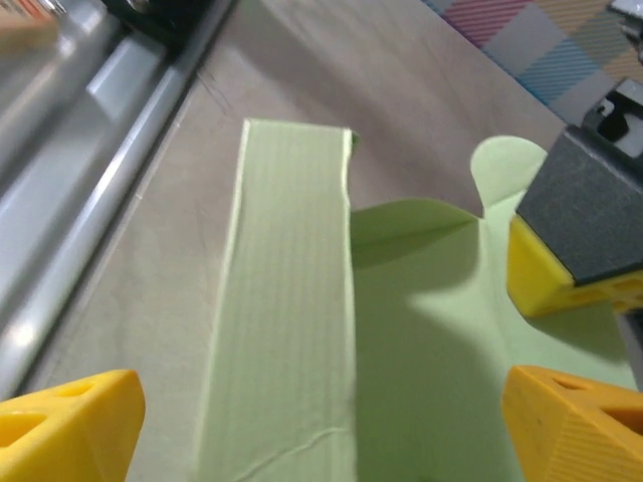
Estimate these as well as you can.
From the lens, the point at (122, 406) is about 85 millimeters away.
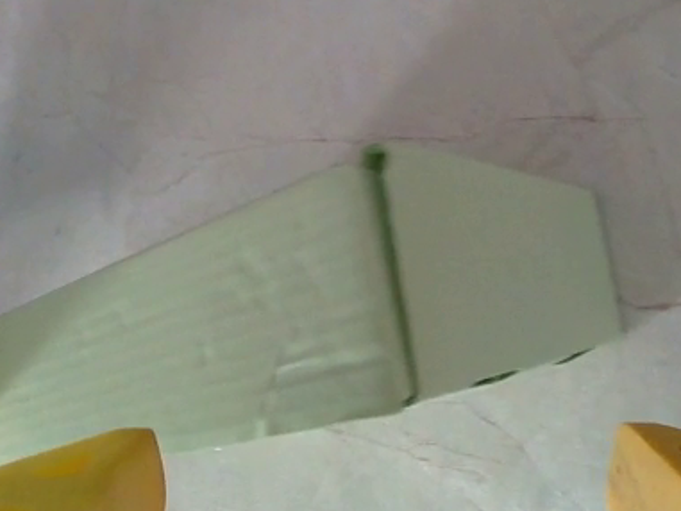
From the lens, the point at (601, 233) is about 187 millimeters away.
